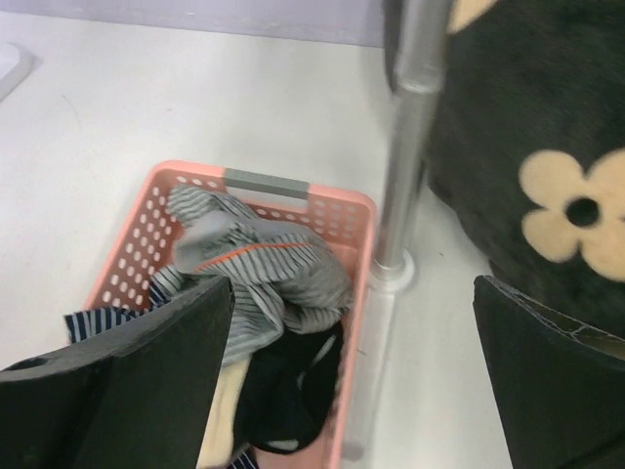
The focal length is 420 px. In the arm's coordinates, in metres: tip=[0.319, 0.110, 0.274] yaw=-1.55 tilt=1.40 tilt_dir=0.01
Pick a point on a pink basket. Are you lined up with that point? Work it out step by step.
Pink basket: pixel (336, 212)
Where the gripper would land if lowered vertically: (331, 397)
Gap right in the image ≈ -0.002 m
Gap up in the image ≈ 0.160 m
Image right, in the arm's axes = (cos(yaw), sin(yaw)) = (cos(-1.55), sin(-1.55)) = (0.021, -1.000)
Image up, in the arm's axes = (-sin(yaw), cos(yaw)) = (1.000, 0.021)
Move = gap right × image right + gap up × image up = -0.002 × (0.021, -1.000) + 0.160 × (1.000, 0.021) = (0.160, 0.005) m
Target = tip + move = (0.319, 0.110) + (0.160, 0.005) = (0.479, 0.115) m
Length of the move = √(0.160² + 0.005²) = 0.160 m
Lined up (within 0.02 m)? 0.160 ≥ 0.02, so no
